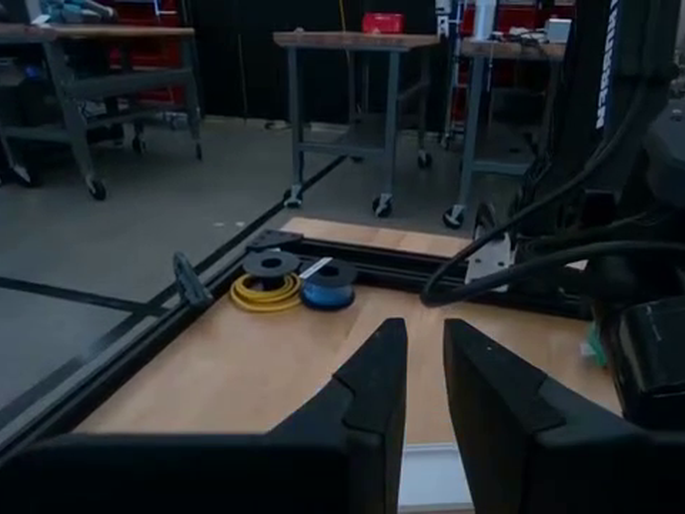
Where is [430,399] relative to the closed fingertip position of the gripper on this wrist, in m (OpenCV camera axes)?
(0.058, 0.107, 0.299)

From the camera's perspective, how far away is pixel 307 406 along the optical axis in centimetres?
6.7

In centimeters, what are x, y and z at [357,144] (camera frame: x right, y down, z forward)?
(9.6, -68.5, 283.7)

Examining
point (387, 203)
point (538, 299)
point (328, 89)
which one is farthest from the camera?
point (328, 89)

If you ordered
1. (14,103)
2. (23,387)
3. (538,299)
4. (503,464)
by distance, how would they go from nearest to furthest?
(503,464) < (538,299) < (23,387) < (14,103)

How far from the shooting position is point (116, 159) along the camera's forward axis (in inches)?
147.16

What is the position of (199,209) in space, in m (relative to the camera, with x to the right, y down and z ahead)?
(-0.847, -0.285, 2.848)

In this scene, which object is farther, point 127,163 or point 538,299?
point 127,163

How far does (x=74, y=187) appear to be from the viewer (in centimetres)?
317.6

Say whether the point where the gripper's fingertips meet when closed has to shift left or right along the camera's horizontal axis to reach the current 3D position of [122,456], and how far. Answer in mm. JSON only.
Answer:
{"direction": "left", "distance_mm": 37}

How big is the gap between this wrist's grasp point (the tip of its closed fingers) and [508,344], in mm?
403

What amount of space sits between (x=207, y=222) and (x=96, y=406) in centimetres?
234.2

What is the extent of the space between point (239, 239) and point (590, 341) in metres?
2.190

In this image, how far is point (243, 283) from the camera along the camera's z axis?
1.886 feet

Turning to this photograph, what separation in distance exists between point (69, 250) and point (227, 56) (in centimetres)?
282.4

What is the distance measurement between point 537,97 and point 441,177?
879 mm

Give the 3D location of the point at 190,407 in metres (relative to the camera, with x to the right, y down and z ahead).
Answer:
(-0.130, 0.130, 0.410)

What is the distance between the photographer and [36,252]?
236.2cm

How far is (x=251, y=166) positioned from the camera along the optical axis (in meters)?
3.632

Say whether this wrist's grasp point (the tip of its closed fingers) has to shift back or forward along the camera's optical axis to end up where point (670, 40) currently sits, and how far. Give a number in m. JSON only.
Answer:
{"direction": "forward", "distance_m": 0.177}

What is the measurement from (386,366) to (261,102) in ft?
15.812

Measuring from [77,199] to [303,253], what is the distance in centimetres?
284.6

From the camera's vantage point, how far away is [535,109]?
3.210 m

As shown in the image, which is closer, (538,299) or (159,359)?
(159,359)

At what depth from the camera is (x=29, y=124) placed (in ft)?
10.335

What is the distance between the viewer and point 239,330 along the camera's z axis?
20.12 inches
